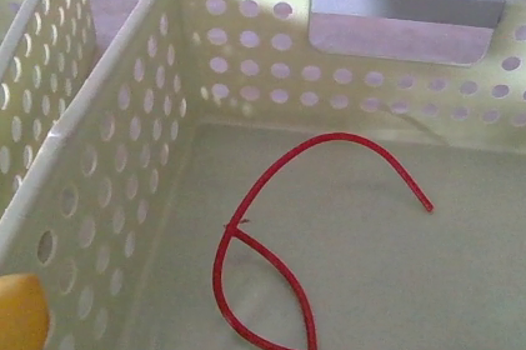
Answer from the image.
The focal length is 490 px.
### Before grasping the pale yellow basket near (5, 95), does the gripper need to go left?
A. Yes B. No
A. Yes

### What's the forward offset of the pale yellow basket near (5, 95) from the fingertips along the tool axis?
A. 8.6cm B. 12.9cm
A. 8.6cm

